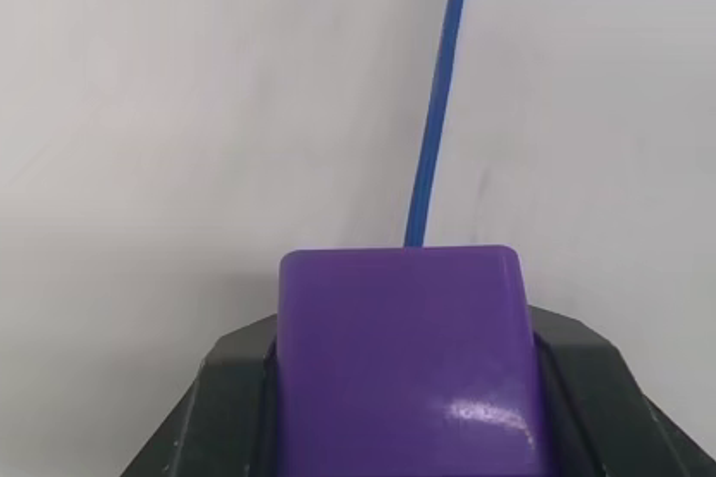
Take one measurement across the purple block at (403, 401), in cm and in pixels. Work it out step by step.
True size ≈ 2.8 cm
Edges: (279, 405), (539, 397)
Apparent size = sqrt((539 - 279)^2 + (405 - 397)^2) = 260 px
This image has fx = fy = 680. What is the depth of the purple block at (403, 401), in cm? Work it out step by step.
Depth = focal length * true size / apparent size = 680 * 2.8 / 260 = 7.3 cm
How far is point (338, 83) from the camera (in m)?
0.122
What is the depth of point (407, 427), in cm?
7.4
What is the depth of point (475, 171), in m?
0.115
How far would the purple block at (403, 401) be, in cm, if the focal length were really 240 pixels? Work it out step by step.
Depth = focal length * true size / apparent size = 240 * 2.8 / 260 = 2.6 cm
